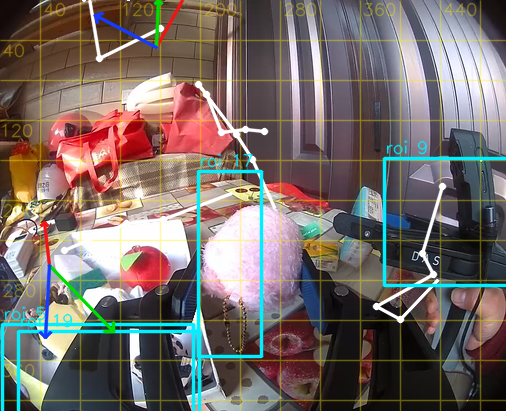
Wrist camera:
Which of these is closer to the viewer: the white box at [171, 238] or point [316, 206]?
the white box at [171, 238]

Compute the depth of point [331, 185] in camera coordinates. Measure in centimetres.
73.8 cm

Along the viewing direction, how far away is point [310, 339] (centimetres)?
15.5 cm

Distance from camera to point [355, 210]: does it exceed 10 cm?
yep

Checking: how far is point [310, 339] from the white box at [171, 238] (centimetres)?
27.4 cm

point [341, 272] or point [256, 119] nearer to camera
point [341, 272]

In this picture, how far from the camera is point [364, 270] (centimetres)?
24.8 cm

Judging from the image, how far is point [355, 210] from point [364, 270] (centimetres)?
13.4 cm

